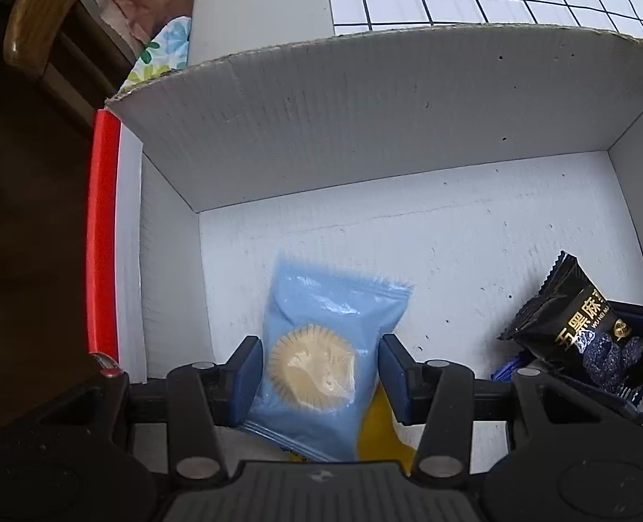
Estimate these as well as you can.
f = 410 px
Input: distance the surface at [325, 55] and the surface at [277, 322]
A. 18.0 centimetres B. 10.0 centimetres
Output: B. 10.0 centimetres
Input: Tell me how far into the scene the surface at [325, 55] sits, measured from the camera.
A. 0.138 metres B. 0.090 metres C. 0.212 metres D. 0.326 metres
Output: A. 0.138 metres
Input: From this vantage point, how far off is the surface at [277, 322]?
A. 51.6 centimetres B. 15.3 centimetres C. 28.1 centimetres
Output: B. 15.3 centimetres
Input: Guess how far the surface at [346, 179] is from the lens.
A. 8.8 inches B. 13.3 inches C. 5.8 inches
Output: A. 8.8 inches
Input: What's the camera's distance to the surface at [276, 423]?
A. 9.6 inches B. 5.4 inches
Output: B. 5.4 inches
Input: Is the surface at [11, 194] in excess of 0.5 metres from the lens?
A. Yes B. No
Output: A. Yes
